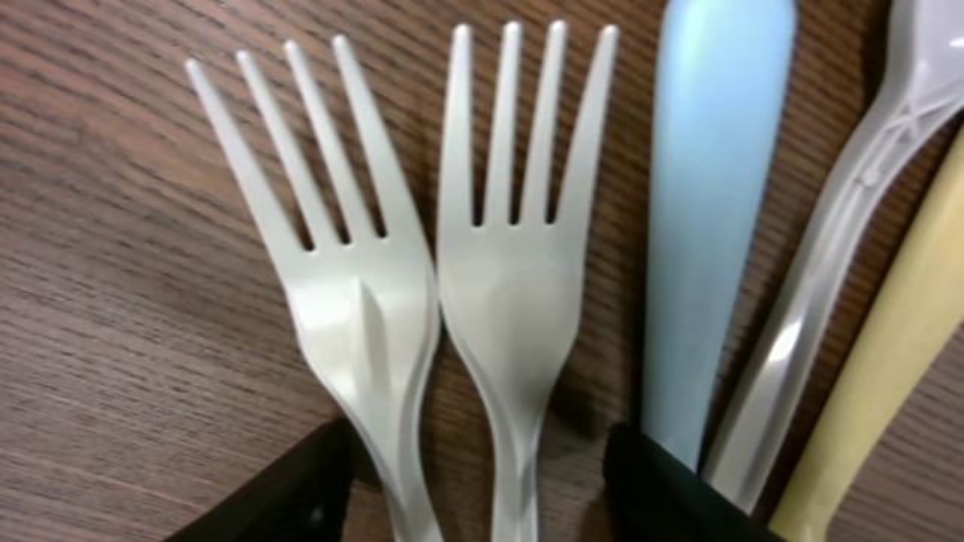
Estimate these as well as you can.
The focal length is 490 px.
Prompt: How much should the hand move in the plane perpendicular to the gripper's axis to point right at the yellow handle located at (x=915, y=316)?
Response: right 3.4in / up 0.9in

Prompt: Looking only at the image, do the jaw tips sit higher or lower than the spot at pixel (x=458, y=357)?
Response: lower

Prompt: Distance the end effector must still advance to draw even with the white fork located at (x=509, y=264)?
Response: 0.4in

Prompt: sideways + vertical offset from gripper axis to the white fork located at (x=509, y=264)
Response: right 0.2in / up 1.3in

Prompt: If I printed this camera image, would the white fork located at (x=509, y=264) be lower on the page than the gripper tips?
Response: no

